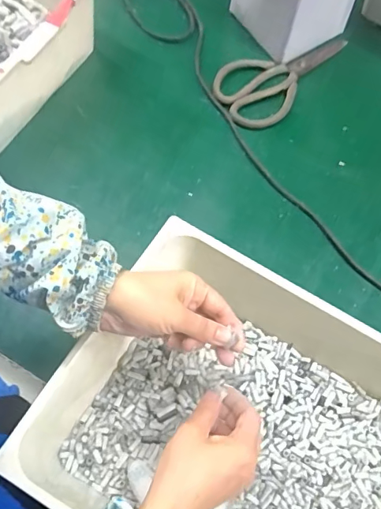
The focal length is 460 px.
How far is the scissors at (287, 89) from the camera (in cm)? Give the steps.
Opposite edges: (213, 78), (341, 51)
Actual size across the view ≈ 18.8 cm
Size in pixels = √((341 − 213)² + (78 − 51)²) = 131 px
Depth = focal length × actual size ÷ size in pixels = 460 × 18.8 ÷ 131 = 66.0 cm
